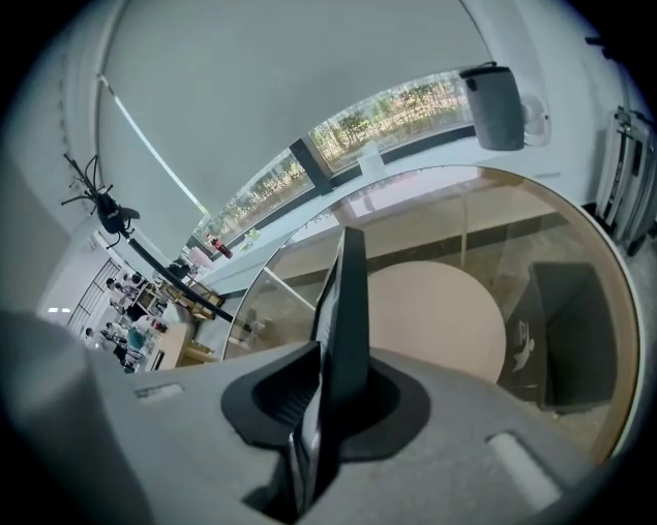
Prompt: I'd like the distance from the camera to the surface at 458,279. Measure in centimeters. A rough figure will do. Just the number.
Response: 35

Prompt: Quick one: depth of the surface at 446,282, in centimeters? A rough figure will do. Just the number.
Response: 36

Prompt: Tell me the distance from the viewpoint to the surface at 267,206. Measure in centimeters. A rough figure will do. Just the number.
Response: 110

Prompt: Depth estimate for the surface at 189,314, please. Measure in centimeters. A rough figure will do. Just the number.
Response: 166

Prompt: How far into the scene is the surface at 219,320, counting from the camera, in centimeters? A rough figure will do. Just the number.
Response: 140

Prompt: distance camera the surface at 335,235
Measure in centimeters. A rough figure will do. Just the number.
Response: 44

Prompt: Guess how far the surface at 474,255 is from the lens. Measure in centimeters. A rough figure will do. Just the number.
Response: 33

